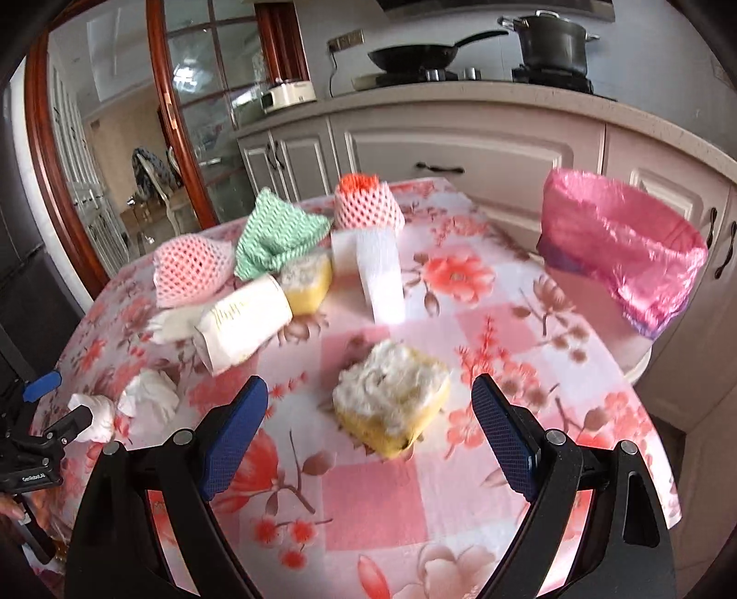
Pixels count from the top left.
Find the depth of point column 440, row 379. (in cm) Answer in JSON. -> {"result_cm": 16.4}
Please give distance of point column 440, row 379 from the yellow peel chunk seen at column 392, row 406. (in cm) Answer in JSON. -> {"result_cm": 3.4}
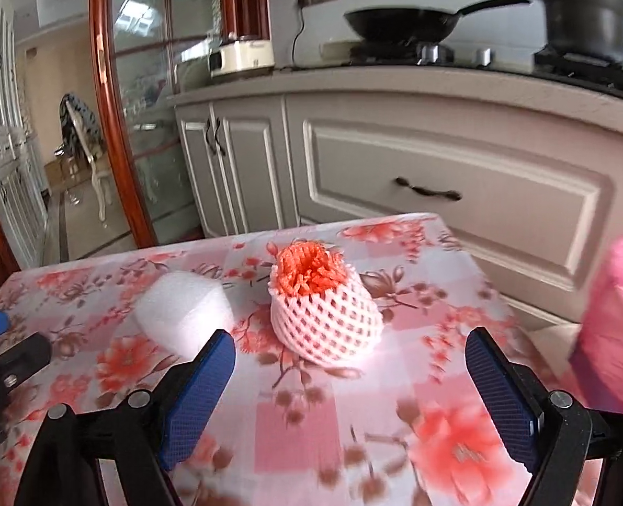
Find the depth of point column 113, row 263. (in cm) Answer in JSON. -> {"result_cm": 42.4}
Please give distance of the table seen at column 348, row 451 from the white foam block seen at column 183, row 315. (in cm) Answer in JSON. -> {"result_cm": 15.9}
